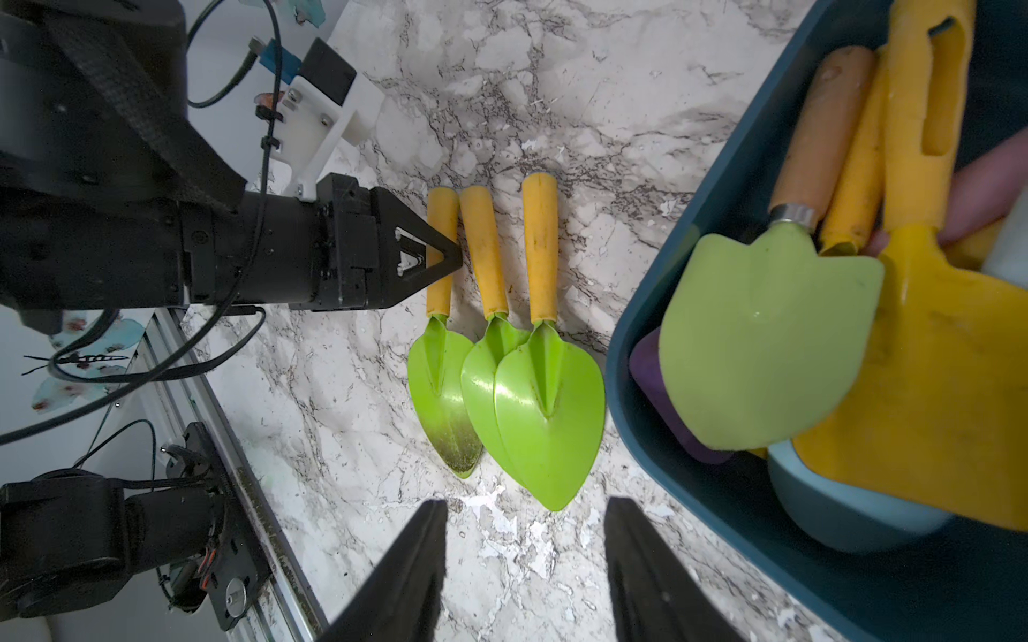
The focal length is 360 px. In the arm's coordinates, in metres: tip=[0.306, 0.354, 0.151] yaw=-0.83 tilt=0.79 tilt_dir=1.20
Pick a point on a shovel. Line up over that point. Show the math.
Shovel: at (551, 404)
Where the gripper would land: (612, 458)
Gap right in the image ≈ -0.030 m
Gap up in the image ≈ 0.030 m
Image right, in the arm's axes = (cos(yaw), sin(yaw)) = (cos(-0.83), sin(-0.83)) = (0.675, -0.738)
Image up, in the arm's axes = (-sin(yaw), cos(yaw)) = (0.738, 0.675)
Move = gap right · image right + gap up · image up = -0.030 · (0.675, -0.738) + 0.030 · (0.738, 0.675) = (0.002, 0.042) m
Target = tip + move = (0.306, 0.354) + (0.002, 0.042) = (0.308, 0.396) m
Distance to move = √(0.002² + 0.042²) = 0.042 m
Lined up before moving (within 0.02 m)? 0.042 ≥ 0.02, so no
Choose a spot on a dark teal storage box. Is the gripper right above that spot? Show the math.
Dark teal storage box: at (876, 585)
Where the gripper would land: (612, 458)
Gap right in the image ≈ 0.108 m
Gap up in the image ≈ -0.036 m
Image right, in the arm's axes = (cos(yaw), sin(yaw)) = (cos(-0.83), sin(-0.83)) = (0.675, -0.738)
Image up, in the arm's axes = (-sin(yaw), cos(yaw)) = (0.738, 0.675)
Move = gap right · image right + gap up · image up = 0.108 · (0.675, -0.738) + (-0.036) · (0.738, 0.675) = (0.046, -0.104) m
Target = tip + move = (0.306, 0.354) + (0.046, -0.104) = (0.352, 0.250) m
Distance to move = √(0.046² + (-0.104)²) = 0.114 m
Lined up (within 0.02 m)? 0.114 ≥ 0.02, so no
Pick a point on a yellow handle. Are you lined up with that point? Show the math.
Yellow handle: at (476, 201)
Where the gripper would land: (612, 458)
Gap right in the image ≈ -0.085 m
Gap up in the image ≈ 0.169 m
Image right, in the arm's axes = (cos(yaw), sin(yaw)) = (cos(-0.83), sin(-0.83)) = (0.675, -0.738)
Image up, in the arm's axes = (-sin(yaw), cos(yaw)) = (0.738, 0.675)
Move = gap right · image right + gap up · image up = -0.085 · (0.675, -0.738) + 0.169 · (0.738, 0.675) = (0.067, 0.177) m
Target = tip + move = (0.306, 0.354) + (0.067, 0.177) = (0.373, 0.531) m
Distance to move = √(0.067² + 0.177²) = 0.189 m
Lined up (within 0.02 m)? 0.189 ≥ 0.02, so no
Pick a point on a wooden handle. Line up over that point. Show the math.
Wooden handle: at (840, 85)
Where the gripper would land: (612, 458)
Gap right in the image ≈ 0.121 m
Gap up in the image ≈ 0.165 m
Image right, in the arm's axes = (cos(yaw), sin(yaw)) = (cos(-0.83), sin(-0.83)) = (0.675, -0.738)
Image up, in the arm's axes = (-sin(yaw), cos(yaw)) = (0.738, 0.675)
Move = gap right · image right + gap up · image up = 0.121 · (0.675, -0.738) + 0.165 · (0.738, 0.675) = (0.203, 0.022) m
Target = tip + move = (0.306, 0.354) + (0.203, 0.022) = (0.509, 0.376) m
Distance to move = √(0.203² + 0.022²) = 0.204 m
Lined up before moving (within 0.02 m)? 0.204 ≥ 0.02, so no
